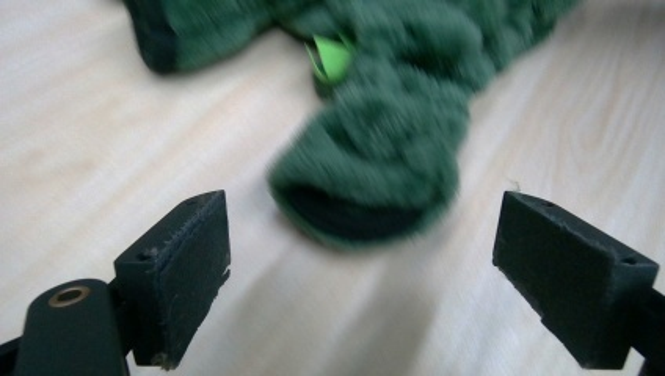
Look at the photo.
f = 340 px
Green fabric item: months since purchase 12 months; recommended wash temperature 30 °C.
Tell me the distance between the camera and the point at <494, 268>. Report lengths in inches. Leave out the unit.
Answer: 5.1
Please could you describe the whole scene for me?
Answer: A plush, dark green fabric item lies across a pale wood-grain surface, with one open end pointing towards the camera and a bright green tag near it. Two black gripper jaws are in the foreground, one on the left and one on the right. The image is somewhat blurry.
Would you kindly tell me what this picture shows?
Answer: The picture shows a fuzzy dark green fabric item lying on a light wood-grain surface, with black gripper jaws on either side in the foreground.
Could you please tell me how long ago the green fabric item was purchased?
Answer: The green fabric item was purchased 12 months ago.
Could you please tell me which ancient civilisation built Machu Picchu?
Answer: Machu Picchu was built by the Inca civilisation.
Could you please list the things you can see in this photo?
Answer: I can see a fuzzy dark green fabric item, a small bright green tag, a pale wood-grain surface and two black gripper jaws.
